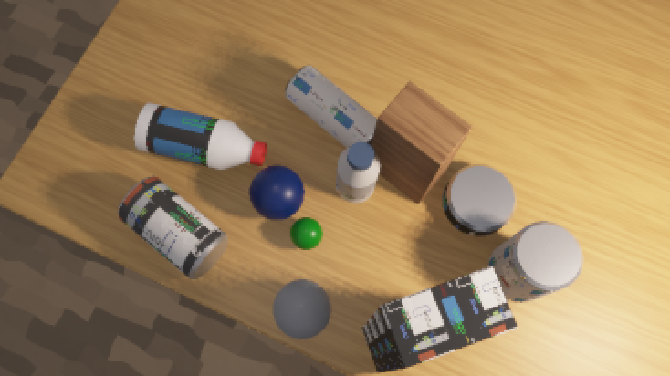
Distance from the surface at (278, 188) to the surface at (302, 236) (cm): 6
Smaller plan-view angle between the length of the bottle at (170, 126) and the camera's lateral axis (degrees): 14
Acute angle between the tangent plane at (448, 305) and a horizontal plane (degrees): 0
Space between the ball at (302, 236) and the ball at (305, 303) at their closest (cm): 4
